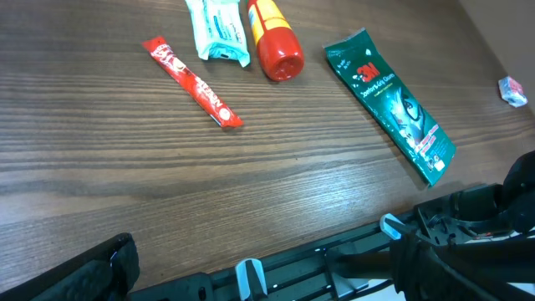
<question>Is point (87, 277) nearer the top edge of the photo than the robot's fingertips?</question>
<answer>no</answer>
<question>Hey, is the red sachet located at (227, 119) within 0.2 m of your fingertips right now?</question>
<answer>no</answer>
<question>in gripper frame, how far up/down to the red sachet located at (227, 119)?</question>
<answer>0.039 m down</answer>
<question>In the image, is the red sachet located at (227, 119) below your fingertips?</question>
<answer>no</answer>
